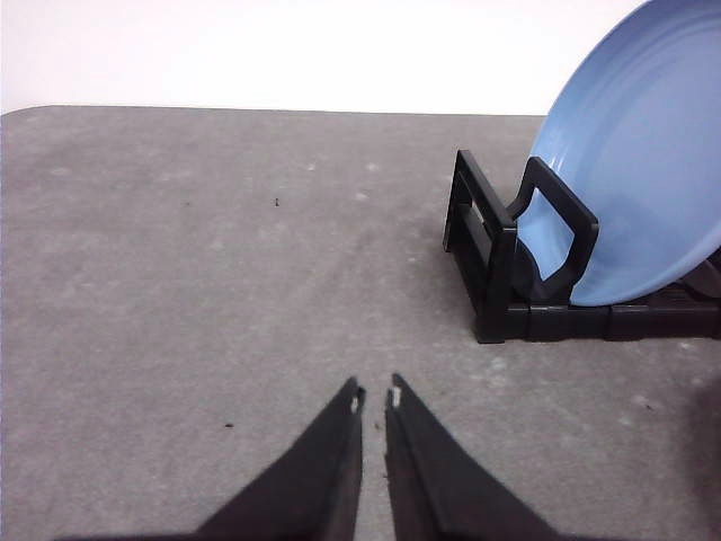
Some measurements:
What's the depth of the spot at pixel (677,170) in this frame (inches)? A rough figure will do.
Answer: 12 in.
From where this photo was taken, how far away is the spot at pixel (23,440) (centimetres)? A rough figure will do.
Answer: Looks like 24 cm.
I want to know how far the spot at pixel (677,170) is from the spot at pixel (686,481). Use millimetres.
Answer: It comes to 167 mm.
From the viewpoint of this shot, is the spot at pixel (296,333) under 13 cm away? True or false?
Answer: false
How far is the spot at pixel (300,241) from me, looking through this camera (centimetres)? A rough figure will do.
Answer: About 41 cm.
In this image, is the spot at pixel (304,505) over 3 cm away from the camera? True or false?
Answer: true
